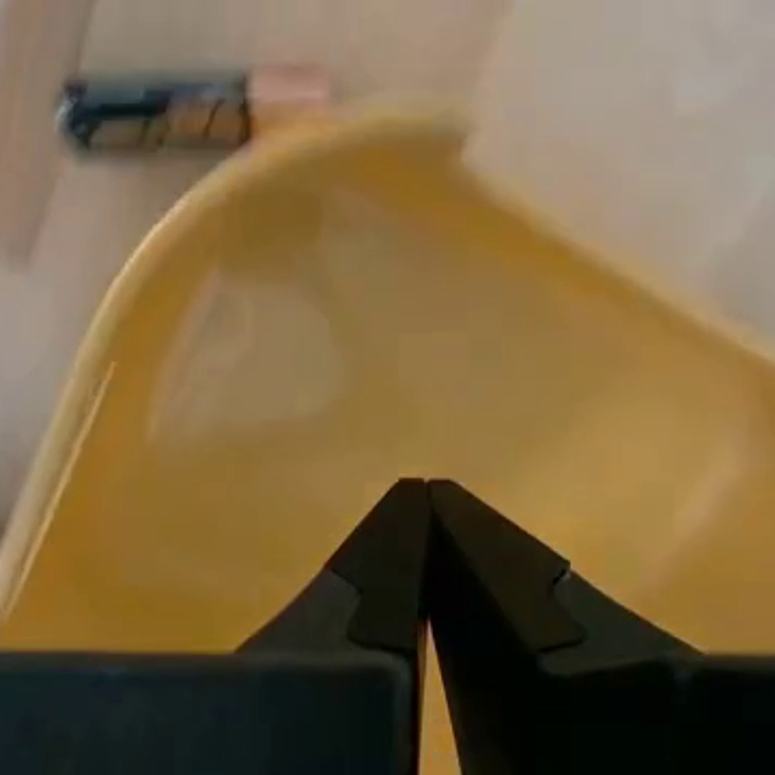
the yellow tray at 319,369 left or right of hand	left
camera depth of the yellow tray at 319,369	6.8 inches
